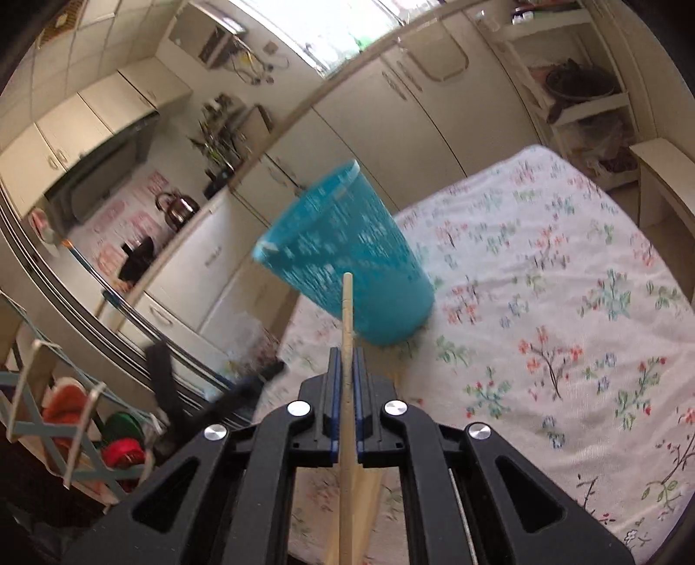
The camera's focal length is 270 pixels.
Input: Guess how far the cloth located at 543,261 is from the lens. Report lengths in centimetres. Leave out the unit.
Output: 19.7
Input: At what distance from the camera does the basket located at 347,256 appear in centimetres? Leave out the unit.
Output: 20.7
Input: open gripper how much for the basket located at 347,256 in centimetres? Leave out the unit.
Output: 10.5
Input: Work out how long the basket located at 347,256 is. Report lengths in centimetres. Leave out the unit.
Output: 19.1
Input: How far would I have to move to get from the basket located at 347,256 to the cloth located at 543,261 in a straight line in centimetres? Leave out the unit.
Output: 18.1
